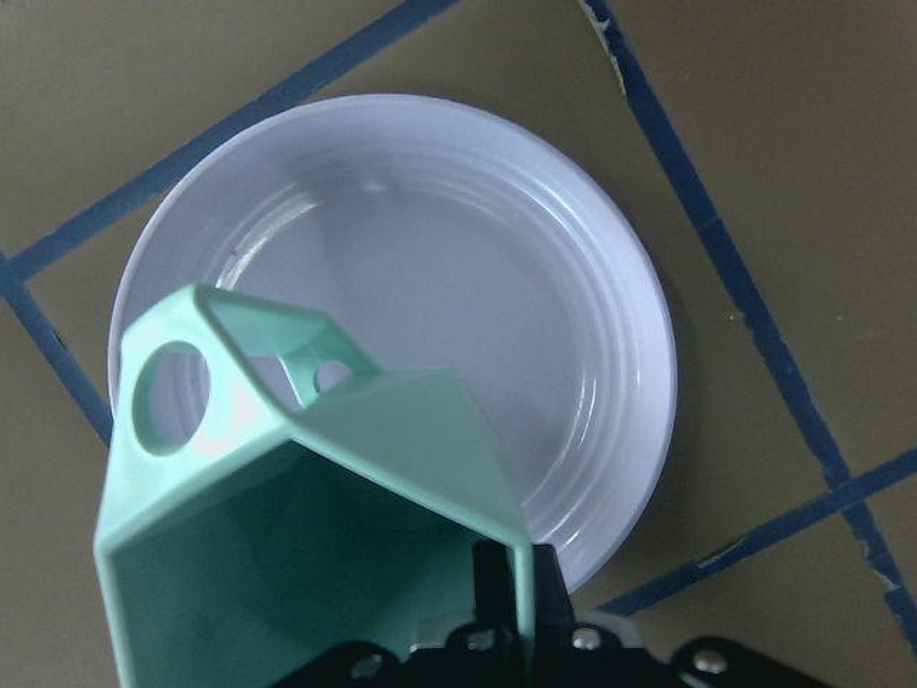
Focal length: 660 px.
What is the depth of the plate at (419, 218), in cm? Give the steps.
Real size ≈ 19.0 cm
Edge pixels: (164, 202), (674, 410)
Size in the image = sqrt((674 - 164)^2 + (410 - 202)^2) = 551 px
Distance = focal length * real size / size in the image = 660 * 19.0 / 551 = 22.8 cm
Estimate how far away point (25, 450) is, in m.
0.271
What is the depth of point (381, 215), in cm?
24.4
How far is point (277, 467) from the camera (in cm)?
19.1
